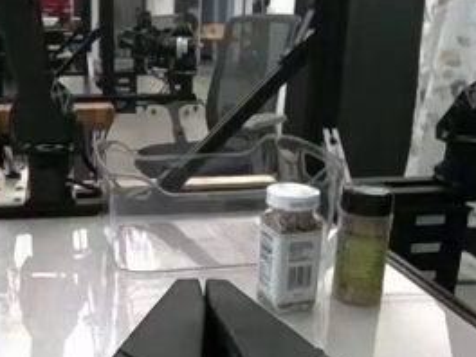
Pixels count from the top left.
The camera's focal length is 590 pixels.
1. Which direction, right or left from the camera's perspective, does the spice jar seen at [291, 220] travel if someone pushes it directly away from the lid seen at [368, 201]?
left
2. To set a sponge in the same half of the image as the lid, should the robot put it in the left or right half?
right
